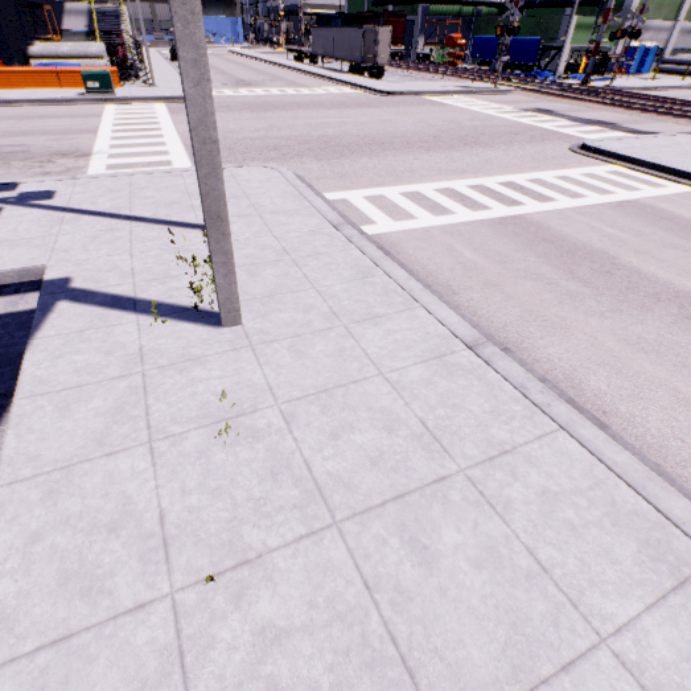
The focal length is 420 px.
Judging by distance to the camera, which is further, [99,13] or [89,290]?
[99,13]

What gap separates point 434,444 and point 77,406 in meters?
3.62

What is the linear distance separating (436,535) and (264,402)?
2.10 meters

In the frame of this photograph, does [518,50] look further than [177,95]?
Yes

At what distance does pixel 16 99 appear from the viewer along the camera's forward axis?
20.5m

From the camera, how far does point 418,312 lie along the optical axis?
19.6 feet

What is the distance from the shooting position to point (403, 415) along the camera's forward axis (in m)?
4.37

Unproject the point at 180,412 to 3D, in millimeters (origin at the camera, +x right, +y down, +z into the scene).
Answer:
(-1683, 678, 4282)

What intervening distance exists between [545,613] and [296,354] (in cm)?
338

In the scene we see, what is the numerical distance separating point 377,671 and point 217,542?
141 cm

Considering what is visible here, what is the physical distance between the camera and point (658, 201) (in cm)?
1123

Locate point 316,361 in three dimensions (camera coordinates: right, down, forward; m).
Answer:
(-0.35, 0.18, 5.02)

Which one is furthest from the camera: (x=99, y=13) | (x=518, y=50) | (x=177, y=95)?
(x=99, y=13)

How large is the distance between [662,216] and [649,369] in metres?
6.96

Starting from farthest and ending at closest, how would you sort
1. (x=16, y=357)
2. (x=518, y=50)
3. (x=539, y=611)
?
1. (x=518, y=50)
2. (x=16, y=357)
3. (x=539, y=611)

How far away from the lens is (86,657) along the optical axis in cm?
264

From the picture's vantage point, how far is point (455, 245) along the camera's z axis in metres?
8.53

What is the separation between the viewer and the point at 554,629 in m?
2.88

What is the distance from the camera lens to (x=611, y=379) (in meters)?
5.37

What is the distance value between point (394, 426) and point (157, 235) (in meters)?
6.05

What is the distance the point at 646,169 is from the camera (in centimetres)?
1365

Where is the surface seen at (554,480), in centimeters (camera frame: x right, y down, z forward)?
(185, 119, 382)

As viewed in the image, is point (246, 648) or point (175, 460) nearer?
point (246, 648)
